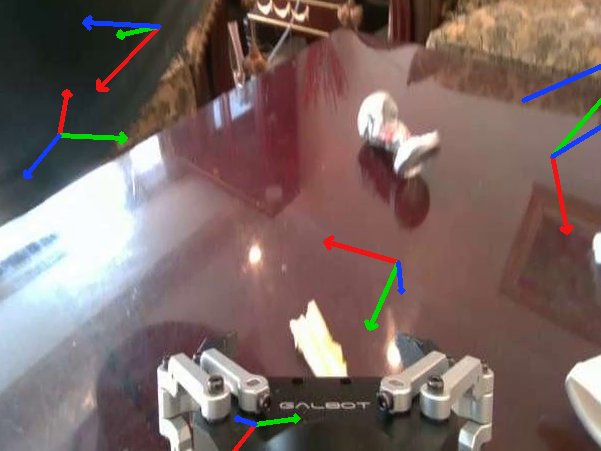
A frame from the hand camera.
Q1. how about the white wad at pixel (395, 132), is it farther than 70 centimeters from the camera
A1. no

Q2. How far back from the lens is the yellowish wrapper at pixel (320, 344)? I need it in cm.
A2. It's roughly 25.5 centimeters from the lens.

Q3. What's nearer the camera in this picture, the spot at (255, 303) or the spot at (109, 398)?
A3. The closer one is the spot at (109, 398).

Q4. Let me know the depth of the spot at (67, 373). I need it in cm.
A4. Roughly 25.9 centimeters from the viewpoint.

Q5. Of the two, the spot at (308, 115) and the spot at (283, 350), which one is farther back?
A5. Probably the spot at (308, 115).

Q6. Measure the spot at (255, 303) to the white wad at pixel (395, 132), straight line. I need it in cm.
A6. Close to 24.9 centimeters.

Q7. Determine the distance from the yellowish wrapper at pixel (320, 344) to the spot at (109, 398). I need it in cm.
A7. roughly 16.6 centimeters

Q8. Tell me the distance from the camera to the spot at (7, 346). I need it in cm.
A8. Maybe 27.5 centimeters.

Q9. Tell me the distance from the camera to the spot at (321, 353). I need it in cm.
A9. I'd say 25.1 centimeters.

